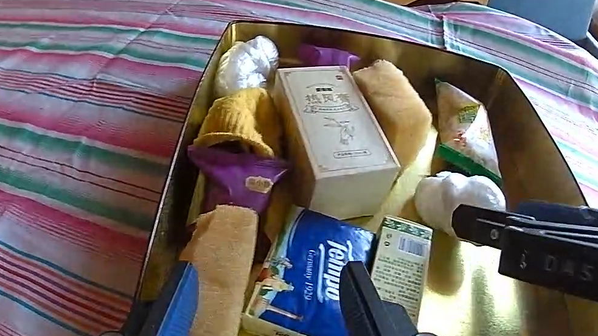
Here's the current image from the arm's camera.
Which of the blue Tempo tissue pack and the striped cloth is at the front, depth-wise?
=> The blue Tempo tissue pack is closer.
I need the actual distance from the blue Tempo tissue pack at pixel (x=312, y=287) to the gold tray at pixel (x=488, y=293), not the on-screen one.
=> It's about 13.1 centimetres.
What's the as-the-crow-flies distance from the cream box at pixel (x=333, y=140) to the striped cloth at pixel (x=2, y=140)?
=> Close to 26.7 centimetres.
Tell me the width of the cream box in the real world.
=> I'd estimate 5.8 centimetres.
